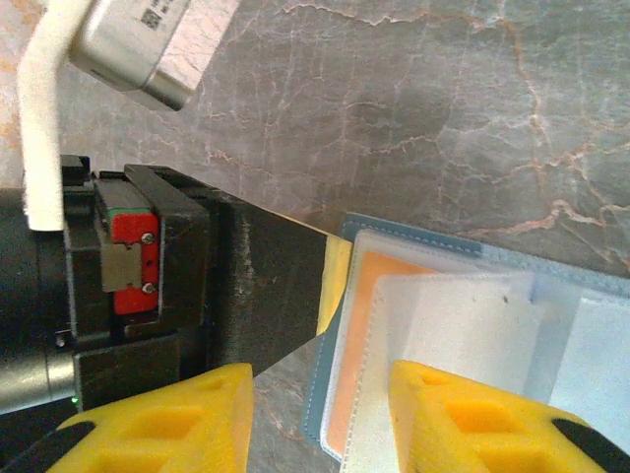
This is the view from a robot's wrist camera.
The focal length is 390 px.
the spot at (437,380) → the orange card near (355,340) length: 3.4 inches
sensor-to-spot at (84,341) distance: 2.7 inches
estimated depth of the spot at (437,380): 3.1 inches
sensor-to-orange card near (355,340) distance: 6.4 inches
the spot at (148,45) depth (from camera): 3.2 inches
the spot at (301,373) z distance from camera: 7.2 inches
